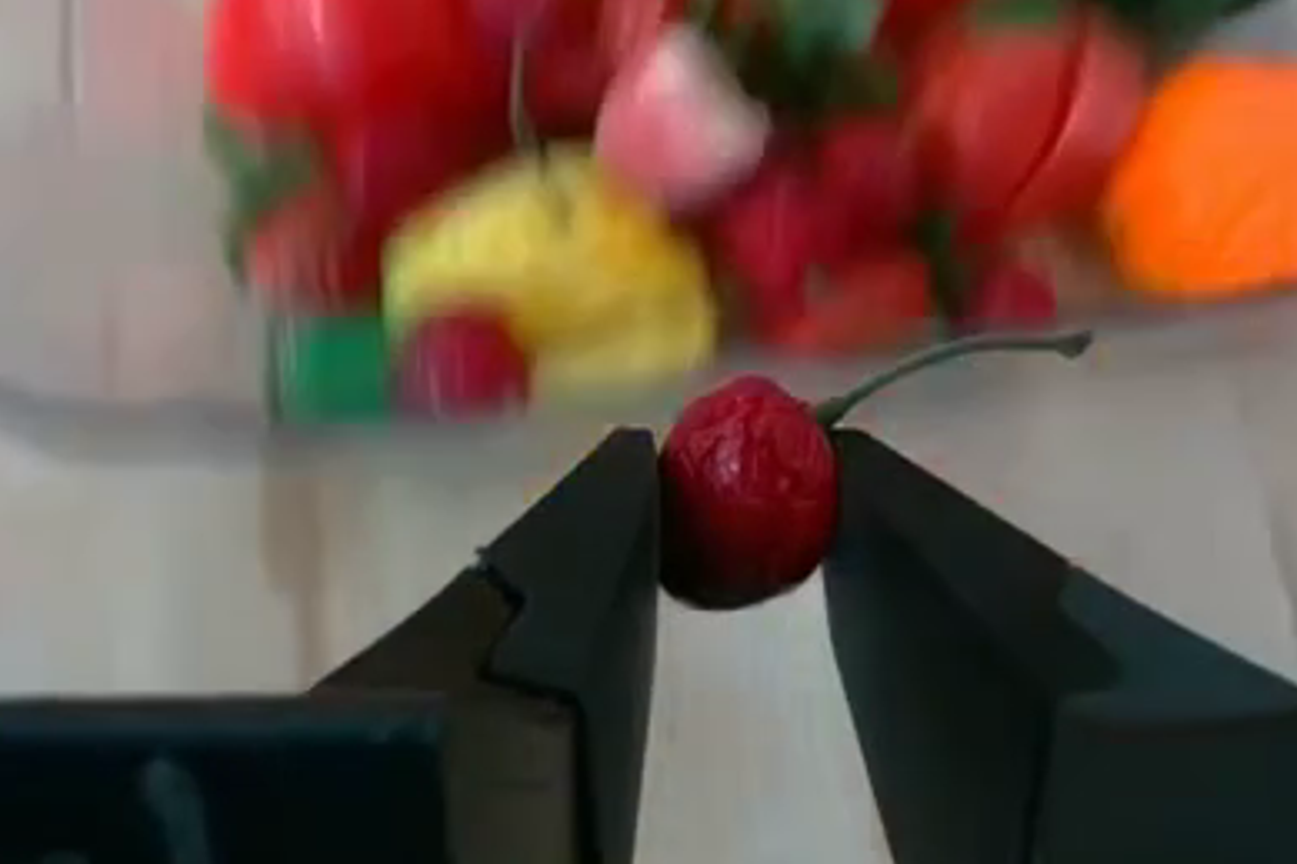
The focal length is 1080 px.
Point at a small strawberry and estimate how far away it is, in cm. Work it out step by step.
Position in the image: (465, 375)
Edges: (398, 363), (528, 363)
Size in the image = 528 − 398 = 130 px
True size ≈ 2.0 cm
Depth = focal length × true size / size in the image = 1080 × 2.0 / 130 = 16.6 cm
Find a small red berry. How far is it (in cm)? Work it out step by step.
Position in the image: (745, 458)
Edges: (750, 378), (750, 602)
Size in the image = 602 − 378 = 224 px
True size ≈ 2.0 cm
Depth = focal length × true size / size in the image = 1080 × 2.0 / 224 = 9.6 cm
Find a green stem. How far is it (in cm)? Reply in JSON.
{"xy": [1065, 341], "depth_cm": 21.9}
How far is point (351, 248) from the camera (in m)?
0.194
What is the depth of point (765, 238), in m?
0.183
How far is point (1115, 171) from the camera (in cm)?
20.4
